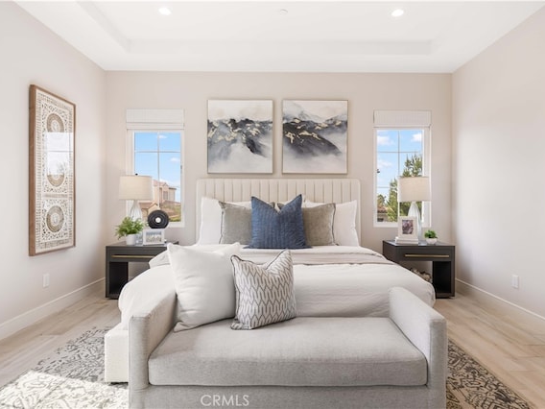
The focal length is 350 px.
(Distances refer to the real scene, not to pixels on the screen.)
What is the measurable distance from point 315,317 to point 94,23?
3.26 metres

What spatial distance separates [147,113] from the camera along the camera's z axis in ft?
14.4

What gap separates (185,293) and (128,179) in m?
2.50

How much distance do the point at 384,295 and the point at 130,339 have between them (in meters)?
1.44

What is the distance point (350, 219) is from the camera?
381 cm

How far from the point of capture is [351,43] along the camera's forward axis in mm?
3905

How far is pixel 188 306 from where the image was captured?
1879 mm

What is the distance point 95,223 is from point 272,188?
2.12 metres

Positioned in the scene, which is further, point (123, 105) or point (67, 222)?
point (123, 105)

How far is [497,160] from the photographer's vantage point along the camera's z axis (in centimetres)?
353

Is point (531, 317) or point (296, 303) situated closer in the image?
point (296, 303)

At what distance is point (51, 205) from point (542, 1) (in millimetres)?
4638

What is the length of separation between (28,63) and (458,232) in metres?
4.85

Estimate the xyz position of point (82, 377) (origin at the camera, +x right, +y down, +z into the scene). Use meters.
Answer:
(-1.17, 1.06, 2.19)

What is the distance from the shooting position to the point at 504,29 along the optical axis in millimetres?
3334

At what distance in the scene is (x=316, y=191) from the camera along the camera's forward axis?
4313 millimetres

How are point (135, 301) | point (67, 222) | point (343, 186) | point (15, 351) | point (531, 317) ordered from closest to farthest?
point (135, 301), point (15, 351), point (531, 317), point (67, 222), point (343, 186)

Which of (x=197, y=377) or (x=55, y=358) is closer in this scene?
(x=197, y=377)

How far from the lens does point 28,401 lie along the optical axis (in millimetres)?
1942

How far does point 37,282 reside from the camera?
3247 mm

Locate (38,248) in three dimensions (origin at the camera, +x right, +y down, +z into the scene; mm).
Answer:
(-2072, 387, 3189)

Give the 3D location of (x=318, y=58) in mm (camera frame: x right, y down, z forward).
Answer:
(517, -1656, 3993)

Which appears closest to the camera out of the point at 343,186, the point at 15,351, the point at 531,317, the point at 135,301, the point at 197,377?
the point at 197,377
